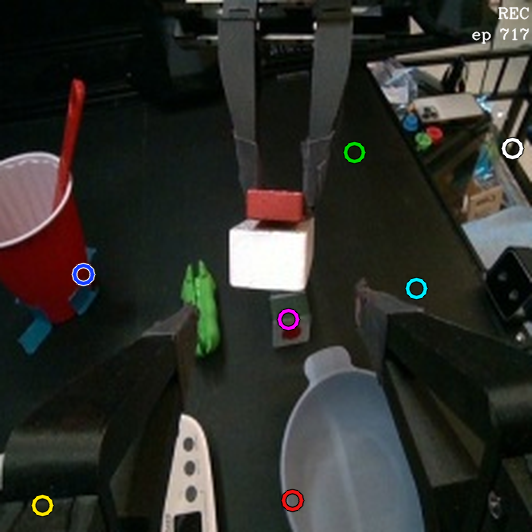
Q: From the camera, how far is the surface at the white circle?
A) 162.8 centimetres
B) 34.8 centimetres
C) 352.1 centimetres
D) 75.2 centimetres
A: A
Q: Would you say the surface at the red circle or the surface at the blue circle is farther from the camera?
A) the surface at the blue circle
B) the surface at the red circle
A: A
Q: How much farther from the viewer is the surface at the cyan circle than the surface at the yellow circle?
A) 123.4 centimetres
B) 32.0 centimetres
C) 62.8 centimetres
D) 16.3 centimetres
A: B
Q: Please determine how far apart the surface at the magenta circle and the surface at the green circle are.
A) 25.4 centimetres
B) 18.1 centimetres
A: A
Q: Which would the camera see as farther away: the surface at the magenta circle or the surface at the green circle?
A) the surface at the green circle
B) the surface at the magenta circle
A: A
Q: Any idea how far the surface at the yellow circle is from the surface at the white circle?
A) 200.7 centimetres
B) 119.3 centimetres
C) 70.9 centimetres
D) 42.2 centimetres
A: A
